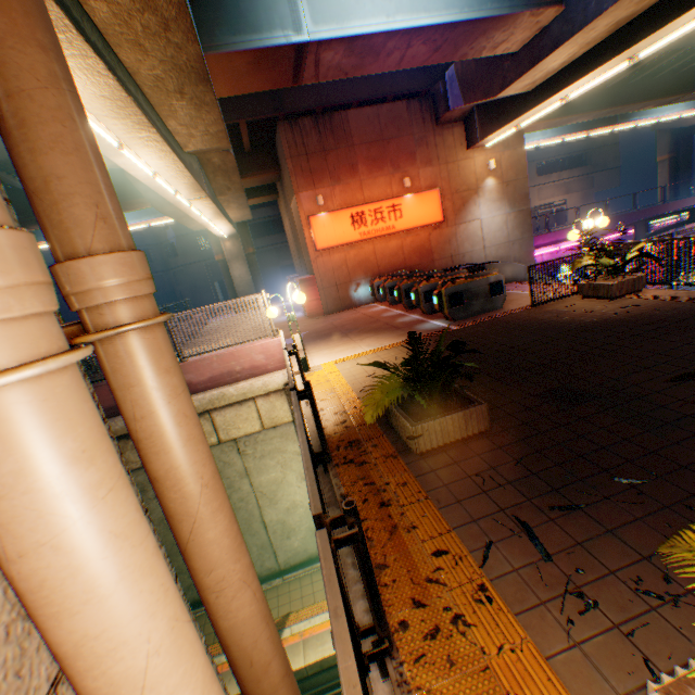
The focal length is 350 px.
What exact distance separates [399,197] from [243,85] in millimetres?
9127

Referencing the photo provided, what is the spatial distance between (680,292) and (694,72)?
27140 millimetres

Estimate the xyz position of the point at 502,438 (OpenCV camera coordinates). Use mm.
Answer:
(1959, 1148, 4398)

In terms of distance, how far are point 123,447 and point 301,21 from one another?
11.3 m

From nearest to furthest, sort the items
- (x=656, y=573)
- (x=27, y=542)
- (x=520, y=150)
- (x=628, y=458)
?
(x=27, y=542) → (x=656, y=573) → (x=628, y=458) → (x=520, y=150)

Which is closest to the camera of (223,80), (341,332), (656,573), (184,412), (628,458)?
(184,412)

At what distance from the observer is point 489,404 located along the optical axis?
528 centimetres

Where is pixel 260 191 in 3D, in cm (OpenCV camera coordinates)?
(-601, -1071, 2388)

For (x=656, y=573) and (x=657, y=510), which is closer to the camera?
(x=656, y=573)

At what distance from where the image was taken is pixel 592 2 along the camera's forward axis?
28.7ft

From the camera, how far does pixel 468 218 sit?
18.1 m

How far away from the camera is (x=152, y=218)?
22.8 metres

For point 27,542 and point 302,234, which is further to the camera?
point 302,234

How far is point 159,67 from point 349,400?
7.34 metres

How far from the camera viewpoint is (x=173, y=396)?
108 centimetres

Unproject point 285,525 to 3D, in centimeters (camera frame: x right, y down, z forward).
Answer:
(-186, 528, 1033)

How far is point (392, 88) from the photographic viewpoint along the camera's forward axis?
1612 centimetres

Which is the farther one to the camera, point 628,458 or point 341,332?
point 341,332

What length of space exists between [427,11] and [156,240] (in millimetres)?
38642

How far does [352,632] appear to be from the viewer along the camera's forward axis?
222 cm

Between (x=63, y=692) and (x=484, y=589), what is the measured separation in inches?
106

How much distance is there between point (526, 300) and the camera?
11016mm

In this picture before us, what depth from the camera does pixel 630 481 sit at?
3.29 meters
